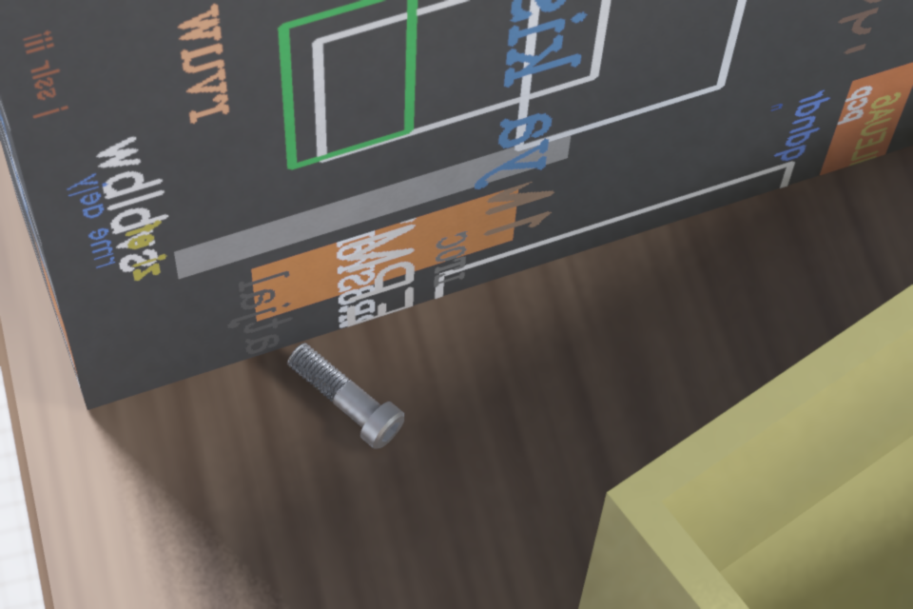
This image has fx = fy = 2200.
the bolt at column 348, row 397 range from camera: 43.9 centimetres
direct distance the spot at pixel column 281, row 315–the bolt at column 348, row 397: 2.1 centimetres
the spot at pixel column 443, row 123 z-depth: 39.6 centimetres
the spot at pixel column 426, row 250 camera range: 43.7 centimetres
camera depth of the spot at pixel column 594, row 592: 39.3 centimetres
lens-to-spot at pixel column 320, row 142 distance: 38.6 centimetres
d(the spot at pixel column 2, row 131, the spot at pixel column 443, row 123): 8.1 centimetres
